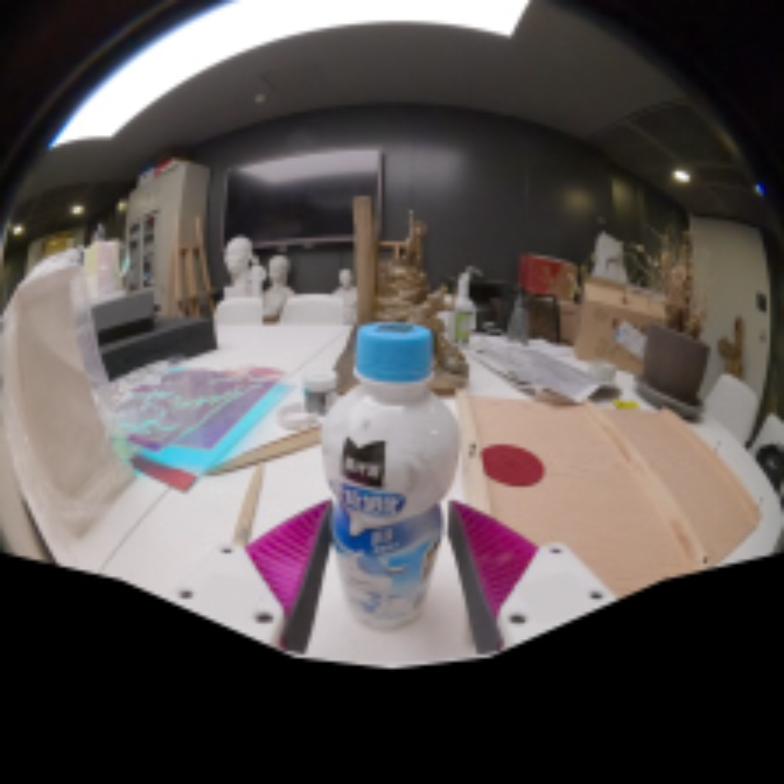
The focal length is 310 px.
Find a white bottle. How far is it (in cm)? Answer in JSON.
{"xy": [390, 446], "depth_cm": 9.8}
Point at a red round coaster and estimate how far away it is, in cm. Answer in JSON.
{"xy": [516, 467], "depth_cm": 36.2}
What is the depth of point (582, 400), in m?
0.549
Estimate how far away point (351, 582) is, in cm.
13.3
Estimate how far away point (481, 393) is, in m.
0.600
